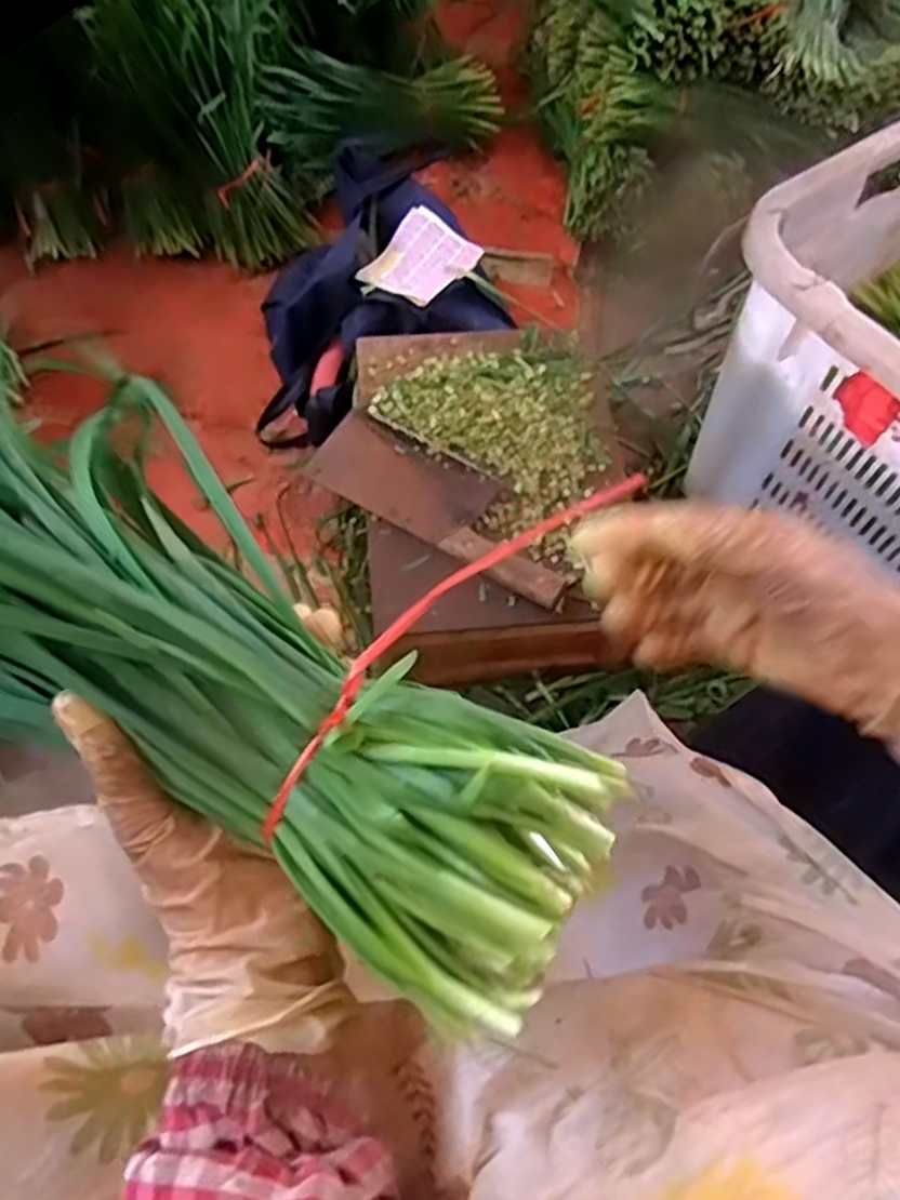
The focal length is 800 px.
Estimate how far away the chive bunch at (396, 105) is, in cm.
116.5
